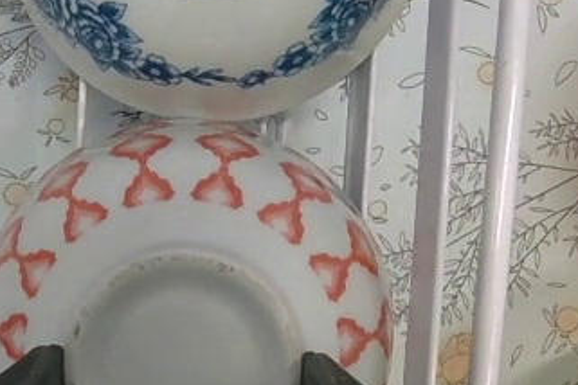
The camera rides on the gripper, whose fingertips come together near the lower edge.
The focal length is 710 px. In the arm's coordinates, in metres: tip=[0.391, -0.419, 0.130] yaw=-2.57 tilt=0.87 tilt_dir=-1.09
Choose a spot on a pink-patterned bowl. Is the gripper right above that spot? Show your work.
Pink-patterned bowl: pixel (188, 254)
Where the gripper would land: (181, 368)
Gap right in the picture: about 0.001 m
Gap up in the picture: about 0.024 m
Picture right, in the arm's axes = (cos(yaw), sin(yaw)) = (cos(-2.57), sin(-2.57)) = (-0.841, -0.541)
Picture up, in the arm's axes = (-sin(yaw), cos(yaw)) = (0.541, -0.841)
Move = gap right * picture right + gap up * picture up = 0.001 * (-0.841, -0.541) + 0.024 * (0.541, -0.841) = (0.012, -0.021) m
Target = tip + move = (0.391, -0.419) + (0.012, -0.021) = (0.403, -0.440) m
Distance to move = sqrt(0.012^2 + (-0.021)^2) = 0.024 m
Lined up (within 0.02 m)? 0.024 >= 0.02, so no
